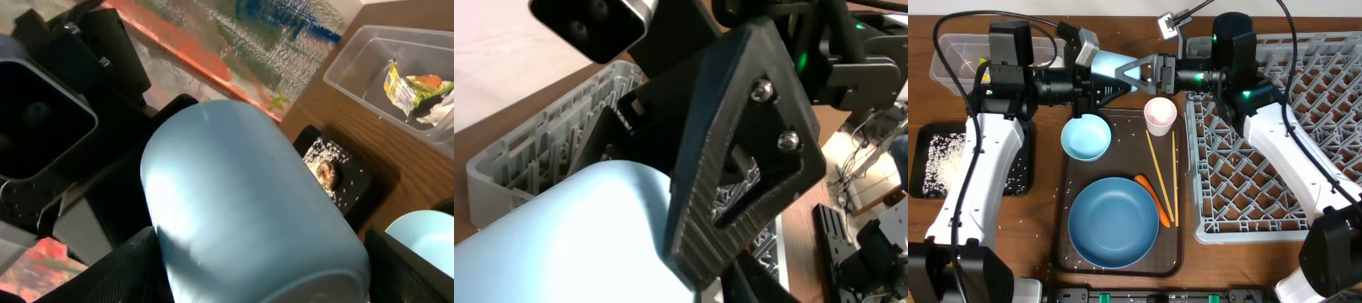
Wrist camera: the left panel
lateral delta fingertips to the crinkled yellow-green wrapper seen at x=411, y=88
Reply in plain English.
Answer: Best guess: 9.0 inches to the right.
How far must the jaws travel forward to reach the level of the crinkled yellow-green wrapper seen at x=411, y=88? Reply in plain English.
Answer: Close to 14.1 inches.
